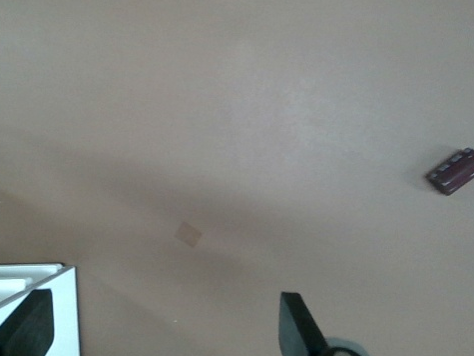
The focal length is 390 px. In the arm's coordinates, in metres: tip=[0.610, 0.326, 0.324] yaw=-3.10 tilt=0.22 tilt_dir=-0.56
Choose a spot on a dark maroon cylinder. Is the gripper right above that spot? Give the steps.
Dark maroon cylinder: at (466, 163)
Where the gripper would land: (231, 208)
Error right in the picture: about 0.259 m
Error up in the picture: about 0.053 m
Picture right, in the arm's axes = (cos(yaw), sin(yaw)) = (cos(-3.10), sin(-3.10)) = (-0.999, -0.042)
Picture up, in the arm's axes = (-sin(yaw), cos(yaw)) = (0.042, -0.999)
Move = error right * picture right + error up * picture up = 0.259 * (-0.999, -0.042) + 0.053 * (0.042, -0.999) = (-0.257, -0.064) m
New position = tip + move = (0.610, 0.326) + (-0.257, -0.064) = (0.353, 0.262) m
Distance to move = sqrt((-0.257)^2 + (-0.064)^2) = 0.265 m
Lined up (within 0.02 m)? 0.265 >= 0.02, so no
